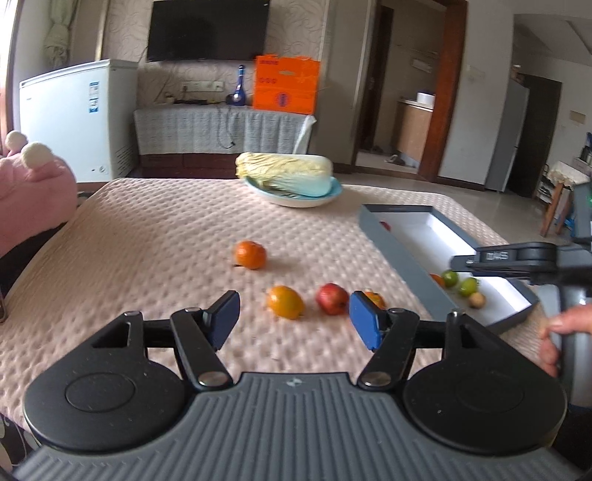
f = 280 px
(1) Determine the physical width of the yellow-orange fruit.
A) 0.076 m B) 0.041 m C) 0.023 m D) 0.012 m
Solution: B
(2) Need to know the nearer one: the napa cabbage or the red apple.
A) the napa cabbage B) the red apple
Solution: B
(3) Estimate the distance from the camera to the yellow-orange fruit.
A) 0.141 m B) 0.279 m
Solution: B
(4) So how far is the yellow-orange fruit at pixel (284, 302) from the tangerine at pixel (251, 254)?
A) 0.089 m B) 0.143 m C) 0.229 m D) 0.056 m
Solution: A
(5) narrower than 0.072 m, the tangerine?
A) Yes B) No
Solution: A
